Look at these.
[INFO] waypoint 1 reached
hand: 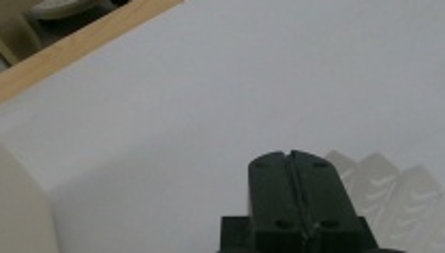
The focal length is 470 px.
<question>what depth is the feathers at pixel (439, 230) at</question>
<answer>Around 16.2 cm.</answer>
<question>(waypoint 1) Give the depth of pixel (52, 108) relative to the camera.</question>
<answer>Around 31.8 cm.</answer>
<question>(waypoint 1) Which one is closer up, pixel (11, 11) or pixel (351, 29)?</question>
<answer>Pixel (351, 29).</answer>
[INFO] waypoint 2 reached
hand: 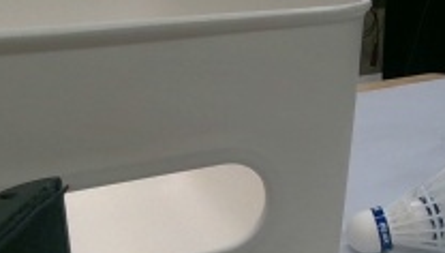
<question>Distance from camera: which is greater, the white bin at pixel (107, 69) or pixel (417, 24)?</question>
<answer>Pixel (417, 24).</answer>
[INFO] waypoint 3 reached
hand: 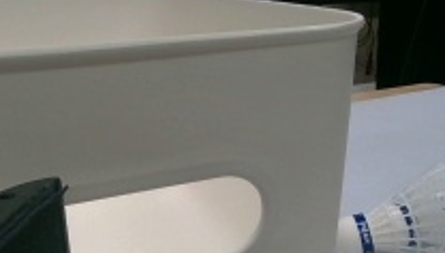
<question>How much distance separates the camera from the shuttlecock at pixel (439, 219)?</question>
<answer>Around 25.6 cm.</answer>
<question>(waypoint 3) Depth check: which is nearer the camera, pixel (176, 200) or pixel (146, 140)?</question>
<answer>Pixel (146, 140).</answer>
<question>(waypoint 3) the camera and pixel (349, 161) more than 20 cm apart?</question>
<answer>Yes.</answer>
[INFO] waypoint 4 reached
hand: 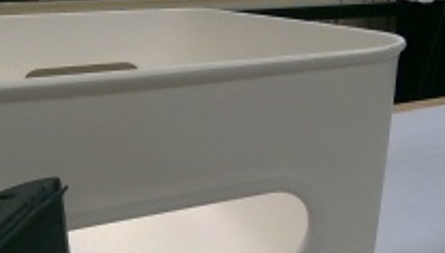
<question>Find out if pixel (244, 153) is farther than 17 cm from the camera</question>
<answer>No.</answer>
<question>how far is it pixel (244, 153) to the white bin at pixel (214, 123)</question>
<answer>Around 1.2 cm.</answer>
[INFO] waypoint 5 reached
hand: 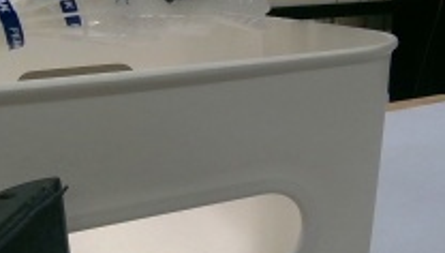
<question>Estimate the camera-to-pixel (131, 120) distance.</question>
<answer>Around 10.9 cm.</answer>
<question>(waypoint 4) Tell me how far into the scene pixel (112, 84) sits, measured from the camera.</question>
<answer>Around 10.5 cm.</answer>
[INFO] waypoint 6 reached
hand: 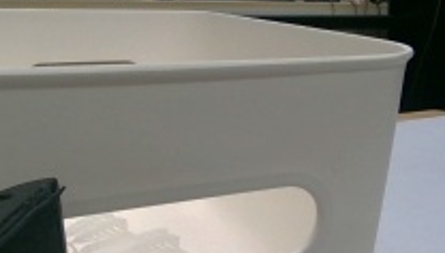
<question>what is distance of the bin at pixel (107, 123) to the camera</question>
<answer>Around 11.1 cm.</answer>
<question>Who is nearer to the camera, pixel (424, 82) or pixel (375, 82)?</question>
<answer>Pixel (375, 82).</answer>
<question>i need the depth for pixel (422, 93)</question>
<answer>Around 154.7 cm.</answer>
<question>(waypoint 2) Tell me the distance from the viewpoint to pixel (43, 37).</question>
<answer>Around 9.5 cm.</answer>
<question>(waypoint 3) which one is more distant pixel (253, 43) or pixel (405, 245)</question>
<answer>Pixel (405, 245).</answer>
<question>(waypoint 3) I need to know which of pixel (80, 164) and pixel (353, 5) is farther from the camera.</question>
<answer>Pixel (353, 5).</answer>
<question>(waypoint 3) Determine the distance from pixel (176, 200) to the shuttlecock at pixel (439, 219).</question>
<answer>Around 17.5 cm.</answer>
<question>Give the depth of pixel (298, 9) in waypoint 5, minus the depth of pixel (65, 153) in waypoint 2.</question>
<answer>140.6 cm.</answer>
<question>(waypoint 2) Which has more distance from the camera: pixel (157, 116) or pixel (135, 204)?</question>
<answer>Pixel (135, 204).</answer>
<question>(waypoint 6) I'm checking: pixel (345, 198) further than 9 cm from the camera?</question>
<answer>Yes.</answer>
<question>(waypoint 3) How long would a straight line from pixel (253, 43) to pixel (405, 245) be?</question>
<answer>Around 19.7 cm.</answer>
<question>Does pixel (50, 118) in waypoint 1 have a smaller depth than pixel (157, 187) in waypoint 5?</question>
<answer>No.</answer>
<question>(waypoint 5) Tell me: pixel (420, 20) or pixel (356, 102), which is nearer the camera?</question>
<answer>Pixel (356, 102).</answer>
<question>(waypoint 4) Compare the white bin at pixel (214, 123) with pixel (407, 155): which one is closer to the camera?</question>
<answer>The white bin at pixel (214, 123).</answer>
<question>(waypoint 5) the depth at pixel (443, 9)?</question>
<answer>Around 145.1 cm.</answer>
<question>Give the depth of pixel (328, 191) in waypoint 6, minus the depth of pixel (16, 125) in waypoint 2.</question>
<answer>4.5 cm.</answer>
